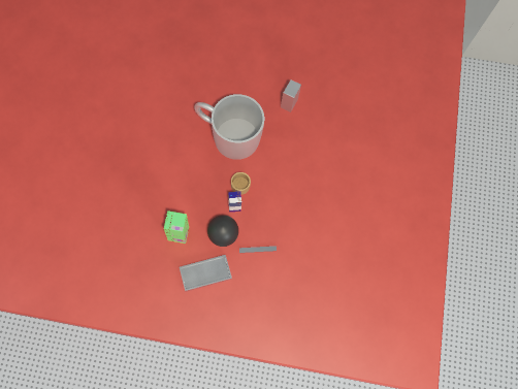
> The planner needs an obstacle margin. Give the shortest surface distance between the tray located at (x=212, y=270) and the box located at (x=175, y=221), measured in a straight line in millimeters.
38
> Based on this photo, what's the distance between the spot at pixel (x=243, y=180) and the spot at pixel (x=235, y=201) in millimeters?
78
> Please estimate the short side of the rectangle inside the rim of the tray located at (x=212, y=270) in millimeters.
36
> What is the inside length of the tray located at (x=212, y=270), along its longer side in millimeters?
75
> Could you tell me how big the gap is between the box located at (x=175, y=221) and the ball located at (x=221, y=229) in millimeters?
33
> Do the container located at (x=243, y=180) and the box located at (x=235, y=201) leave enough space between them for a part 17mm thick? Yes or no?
No.
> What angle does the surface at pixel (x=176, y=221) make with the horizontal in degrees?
0
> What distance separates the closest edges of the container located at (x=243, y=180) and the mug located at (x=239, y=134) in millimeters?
30
